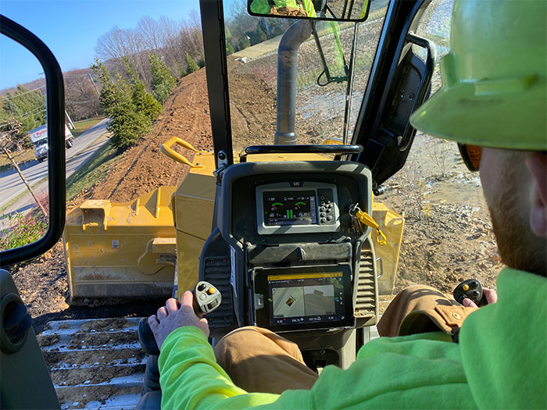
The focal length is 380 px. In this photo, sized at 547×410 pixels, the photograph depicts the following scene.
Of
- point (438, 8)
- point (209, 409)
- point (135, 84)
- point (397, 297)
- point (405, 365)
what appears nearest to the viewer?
point (405, 365)

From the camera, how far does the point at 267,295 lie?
204cm

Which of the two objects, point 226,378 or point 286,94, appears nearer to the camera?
point 226,378

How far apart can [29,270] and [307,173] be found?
5.40 metres

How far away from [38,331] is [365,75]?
4131 mm

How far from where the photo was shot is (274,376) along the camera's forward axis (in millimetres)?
1386

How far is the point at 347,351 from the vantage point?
2.26m

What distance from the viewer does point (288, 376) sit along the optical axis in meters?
1.39

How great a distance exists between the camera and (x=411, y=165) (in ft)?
20.6

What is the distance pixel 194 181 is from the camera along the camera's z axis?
3168mm

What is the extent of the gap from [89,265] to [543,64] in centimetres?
417

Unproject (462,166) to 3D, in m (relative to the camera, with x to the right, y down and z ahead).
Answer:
(2.97, -0.60, 5.92)

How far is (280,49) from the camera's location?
86.5 inches

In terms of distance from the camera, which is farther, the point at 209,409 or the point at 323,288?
the point at 323,288

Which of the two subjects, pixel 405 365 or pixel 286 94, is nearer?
pixel 405 365

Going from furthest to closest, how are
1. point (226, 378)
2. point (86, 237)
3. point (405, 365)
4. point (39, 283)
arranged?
1. point (39, 283)
2. point (86, 237)
3. point (226, 378)
4. point (405, 365)

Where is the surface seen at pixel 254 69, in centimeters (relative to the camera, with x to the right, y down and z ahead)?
(-11, -79, 221)

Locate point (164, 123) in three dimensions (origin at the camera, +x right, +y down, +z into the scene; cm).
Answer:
(-518, -390, 1797)

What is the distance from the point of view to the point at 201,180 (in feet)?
10.4

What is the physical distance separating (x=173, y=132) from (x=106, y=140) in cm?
557

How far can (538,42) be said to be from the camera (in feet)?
2.01

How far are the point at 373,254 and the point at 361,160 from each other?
72 centimetres

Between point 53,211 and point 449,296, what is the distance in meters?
1.76
